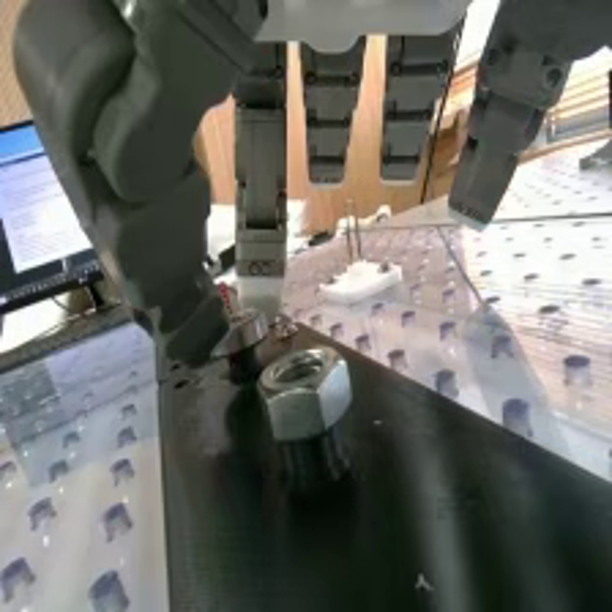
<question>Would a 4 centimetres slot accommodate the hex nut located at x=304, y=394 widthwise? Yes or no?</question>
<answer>yes</answer>
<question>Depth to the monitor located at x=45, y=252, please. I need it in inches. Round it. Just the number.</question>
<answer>35</answer>
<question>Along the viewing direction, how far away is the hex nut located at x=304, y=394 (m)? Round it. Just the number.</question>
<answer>0.07</answer>
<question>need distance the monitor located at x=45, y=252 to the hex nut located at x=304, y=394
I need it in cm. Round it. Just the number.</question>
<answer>105</answer>
